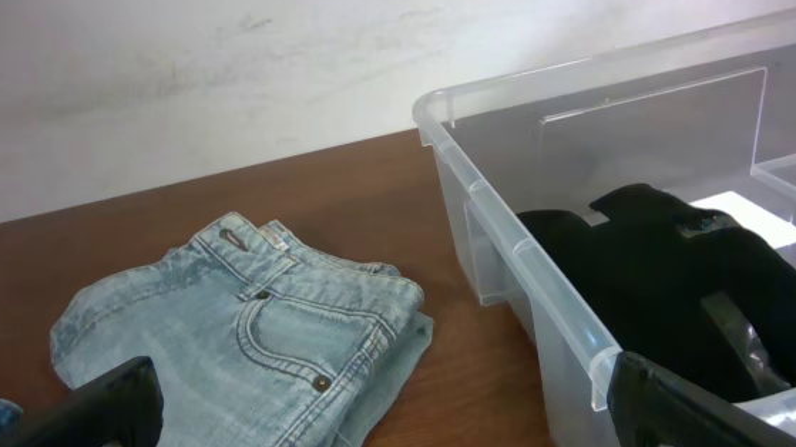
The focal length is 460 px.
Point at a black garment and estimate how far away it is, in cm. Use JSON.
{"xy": [645, 262], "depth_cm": 25.4}
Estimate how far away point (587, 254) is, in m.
0.27
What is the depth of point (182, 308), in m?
0.32
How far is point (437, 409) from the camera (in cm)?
27.6
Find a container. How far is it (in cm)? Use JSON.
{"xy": [698, 114], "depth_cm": 37.8}
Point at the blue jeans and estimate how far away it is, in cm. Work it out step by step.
Pixel: (281, 330)
Edge pixels: (51, 341), (429, 341)
Size in pixels = 429 - 51 = 378 px
True size ≈ 25.7 cm
Distance from the camera = focal length · true size / size in pixels = 460 · 25.7 / 378 = 31.3 cm
